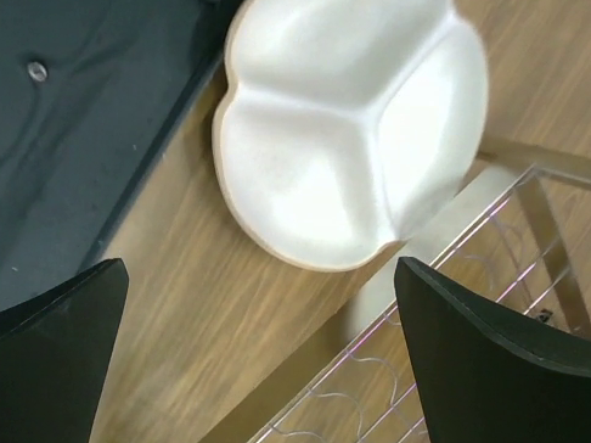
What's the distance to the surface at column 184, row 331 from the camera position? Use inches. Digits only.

13

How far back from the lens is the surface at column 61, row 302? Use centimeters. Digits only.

10

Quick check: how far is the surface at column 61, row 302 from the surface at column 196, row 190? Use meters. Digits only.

0.21

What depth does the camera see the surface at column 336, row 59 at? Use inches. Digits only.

12

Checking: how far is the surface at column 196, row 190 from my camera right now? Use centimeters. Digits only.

31

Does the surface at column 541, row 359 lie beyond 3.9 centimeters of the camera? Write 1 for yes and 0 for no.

1

